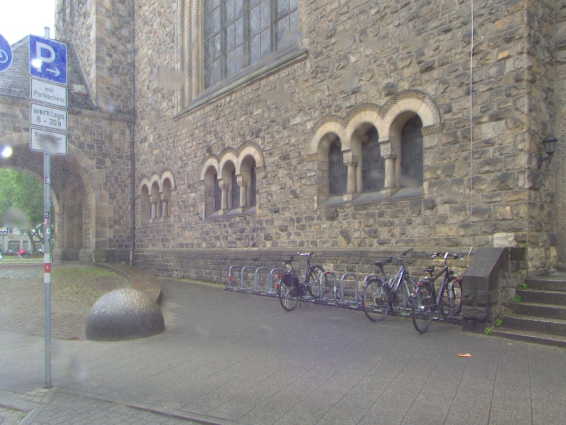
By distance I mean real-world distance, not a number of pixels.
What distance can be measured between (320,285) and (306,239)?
1439 millimetres

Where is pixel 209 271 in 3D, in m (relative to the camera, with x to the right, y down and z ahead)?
(-2.41, 1.82, 14.86)

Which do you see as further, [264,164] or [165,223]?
[165,223]

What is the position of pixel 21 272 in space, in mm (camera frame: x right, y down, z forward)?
(-9322, 2031, 15685)

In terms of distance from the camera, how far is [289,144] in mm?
12272

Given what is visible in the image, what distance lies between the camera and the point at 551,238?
8254 mm

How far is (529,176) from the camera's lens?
25.7 feet

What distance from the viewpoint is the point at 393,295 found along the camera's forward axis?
8.34 meters

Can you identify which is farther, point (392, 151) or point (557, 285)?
point (392, 151)

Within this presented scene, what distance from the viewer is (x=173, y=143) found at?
683 inches

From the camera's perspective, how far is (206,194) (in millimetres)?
15541

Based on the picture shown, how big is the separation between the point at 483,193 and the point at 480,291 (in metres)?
2.03

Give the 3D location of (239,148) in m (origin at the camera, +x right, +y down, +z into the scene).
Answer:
(-1.32, -1.83, 13.94)

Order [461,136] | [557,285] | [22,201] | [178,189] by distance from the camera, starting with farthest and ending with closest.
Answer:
[22,201] → [178,189] → [461,136] → [557,285]

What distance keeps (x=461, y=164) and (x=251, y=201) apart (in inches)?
271

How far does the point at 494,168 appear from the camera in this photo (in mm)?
8216

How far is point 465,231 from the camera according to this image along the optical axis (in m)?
8.53

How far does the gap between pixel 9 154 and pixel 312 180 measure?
16078mm

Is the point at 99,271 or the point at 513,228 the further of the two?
the point at 99,271

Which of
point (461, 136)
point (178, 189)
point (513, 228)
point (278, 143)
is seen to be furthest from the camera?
point (178, 189)

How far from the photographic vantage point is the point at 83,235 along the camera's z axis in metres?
22.7

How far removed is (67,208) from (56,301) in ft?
44.9

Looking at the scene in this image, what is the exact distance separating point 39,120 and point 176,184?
491 inches
